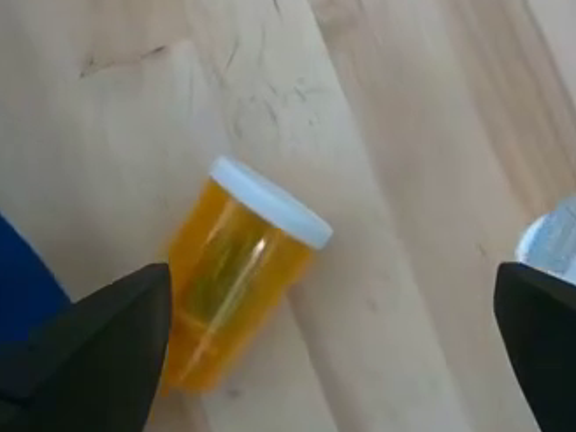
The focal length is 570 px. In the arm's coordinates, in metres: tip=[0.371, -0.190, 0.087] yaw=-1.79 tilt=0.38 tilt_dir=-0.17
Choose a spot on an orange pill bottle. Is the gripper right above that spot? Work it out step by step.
Orange pill bottle: pixel (252, 237)
Going straight down, the gripper lands at: (323, 253)
Offset right in the image ≈ -0.021 m
Offset up in the image ≈ 0.004 m
Image right, in the arm's axes = (cos(yaw), sin(yaw)) = (cos(-1.79), sin(-1.79)) = (-0.217, -0.976)
Image up, in the arm's axes = (-sin(yaw), cos(yaw)) = (0.976, -0.217)
Move = offset right × image right + offset up × image up = -0.021 × (-0.217, -0.976) + 0.004 × (0.976, -0.217) = (0.008, 0.020) m
Target = tip + move = (0.371, -0.190) + (0.008, 0.020) = (0.379, -0.170) m
Length of the move = √(0.008² + 0.020²) = 0.022 m
Lined up (within 0.02 m)? 0.022 ≥ 0.02, so no
